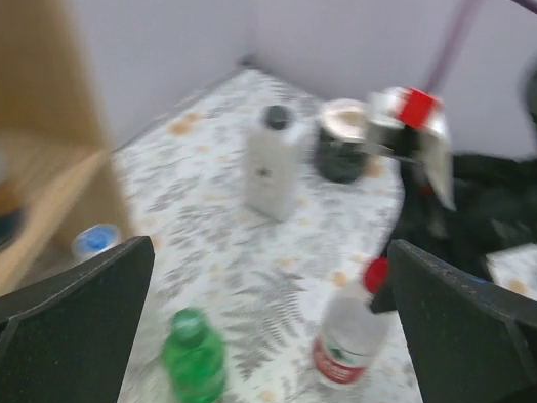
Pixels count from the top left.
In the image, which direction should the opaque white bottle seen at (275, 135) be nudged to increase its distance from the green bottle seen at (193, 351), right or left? Right.
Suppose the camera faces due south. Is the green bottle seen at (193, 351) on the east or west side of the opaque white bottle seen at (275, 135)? East.
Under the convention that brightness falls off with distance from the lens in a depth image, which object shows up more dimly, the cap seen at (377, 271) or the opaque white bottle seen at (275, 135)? The opaque white bottle.
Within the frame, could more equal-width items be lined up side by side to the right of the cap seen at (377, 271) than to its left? No.
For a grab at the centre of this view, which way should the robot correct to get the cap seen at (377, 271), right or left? Right.
